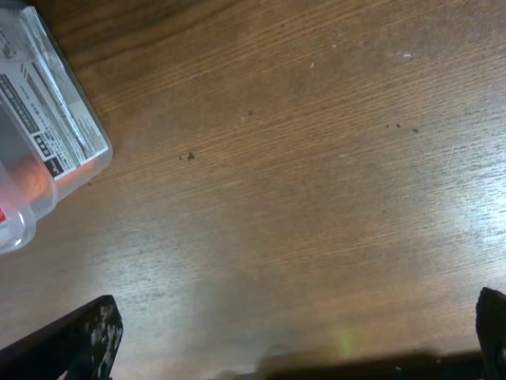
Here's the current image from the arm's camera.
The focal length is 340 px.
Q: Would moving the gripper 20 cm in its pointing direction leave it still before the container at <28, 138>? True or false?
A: false
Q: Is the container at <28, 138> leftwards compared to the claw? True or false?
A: true
